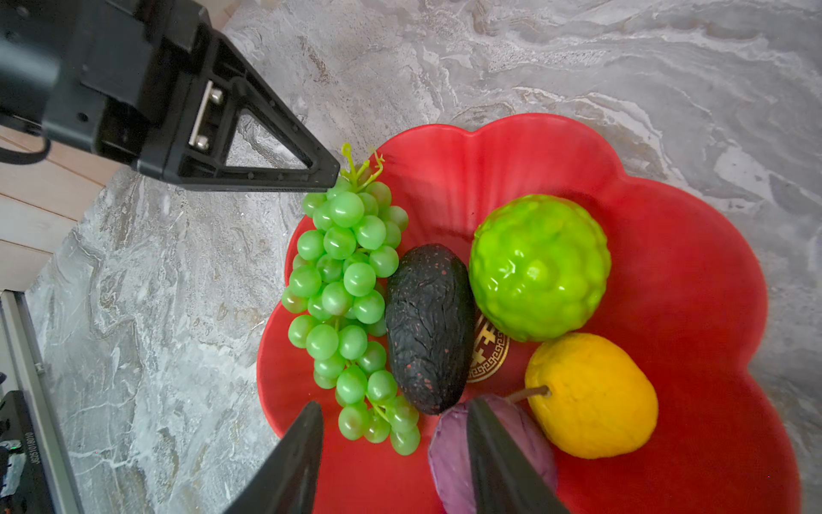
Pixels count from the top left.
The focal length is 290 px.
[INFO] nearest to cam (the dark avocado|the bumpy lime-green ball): the bumpy lime-green ball
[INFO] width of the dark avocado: 4.7 cm
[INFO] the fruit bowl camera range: 12.8 cm
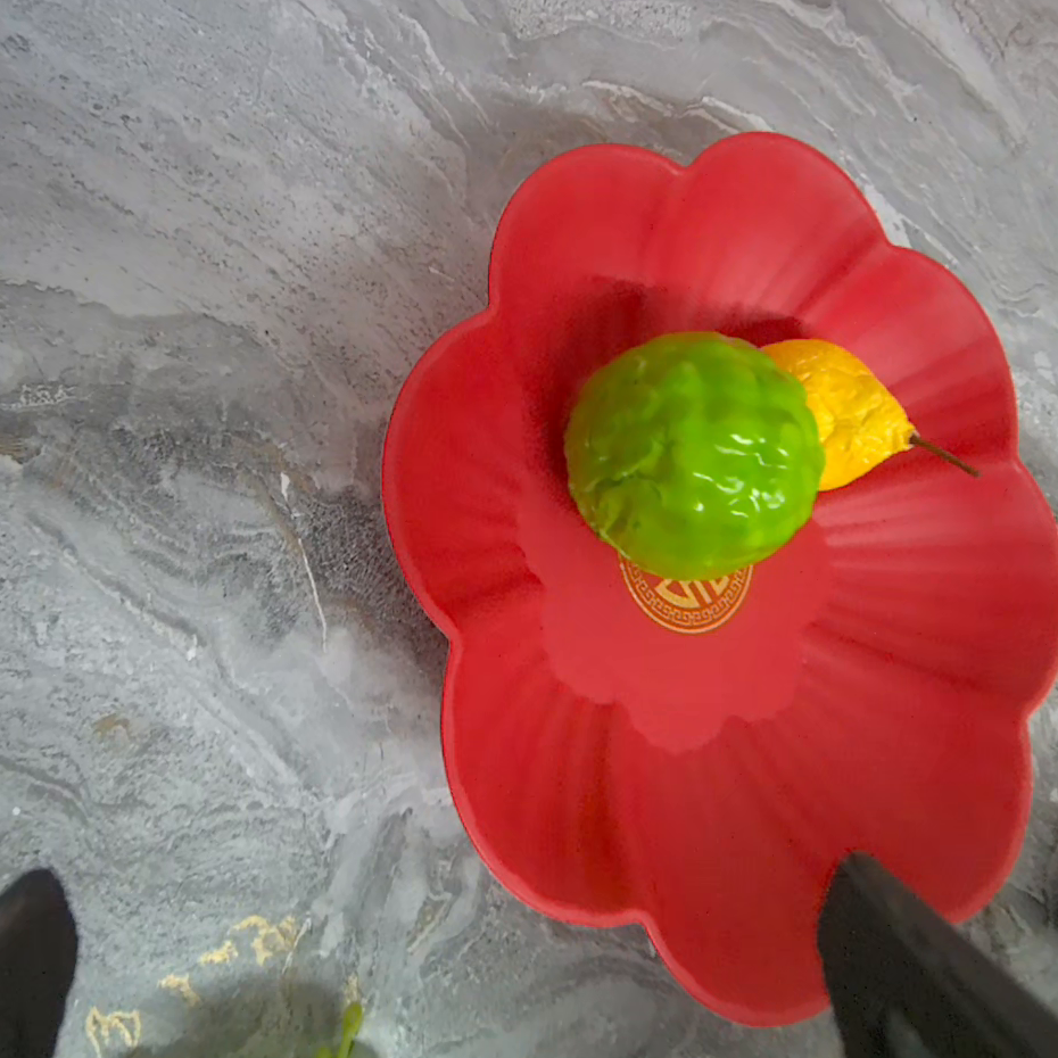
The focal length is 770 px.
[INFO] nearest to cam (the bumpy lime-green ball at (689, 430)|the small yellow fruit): the bumpy lime-green ball
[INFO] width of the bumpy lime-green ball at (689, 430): 7.3 cm
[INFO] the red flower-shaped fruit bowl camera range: 27.2 cm
